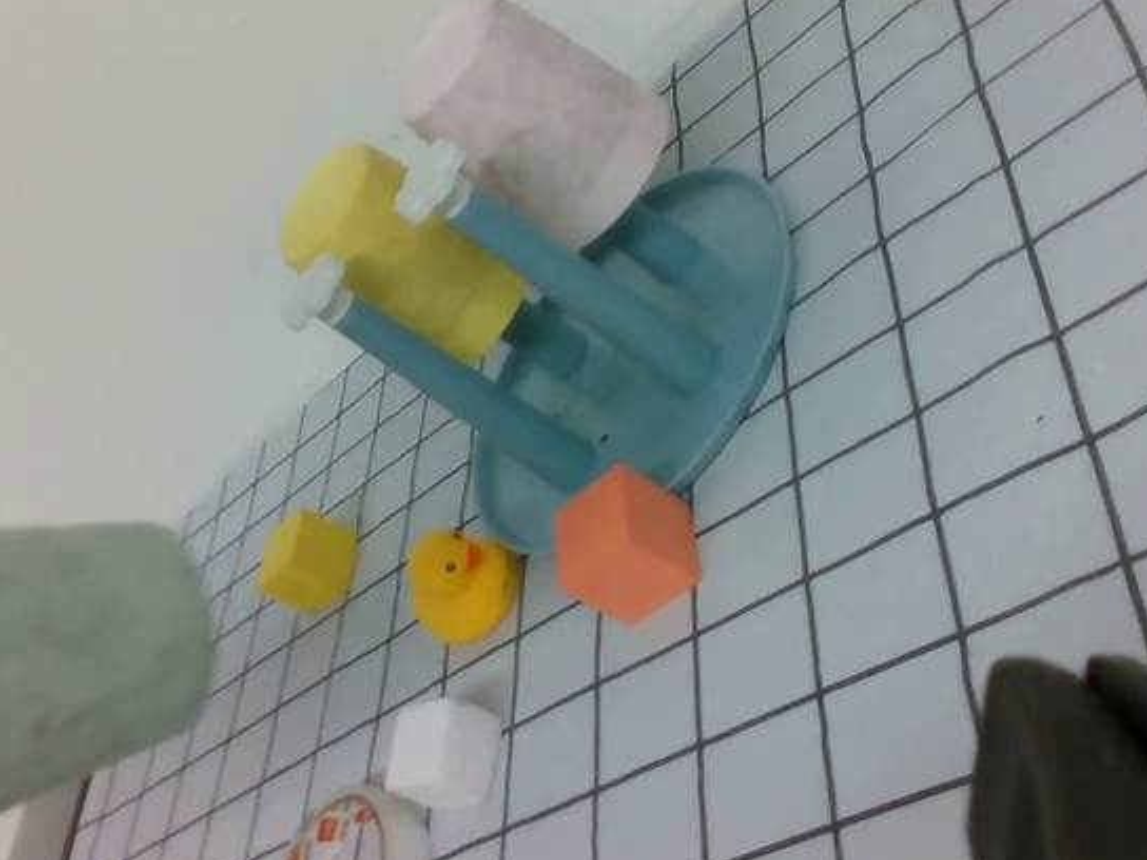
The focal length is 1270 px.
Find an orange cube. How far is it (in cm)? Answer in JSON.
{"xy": [625, 532], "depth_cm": 40.7}
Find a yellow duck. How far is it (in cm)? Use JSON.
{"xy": [467, 582], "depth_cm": 48.7}
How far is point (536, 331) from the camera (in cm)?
52.9
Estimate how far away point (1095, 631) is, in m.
0.306
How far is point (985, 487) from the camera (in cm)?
35.0
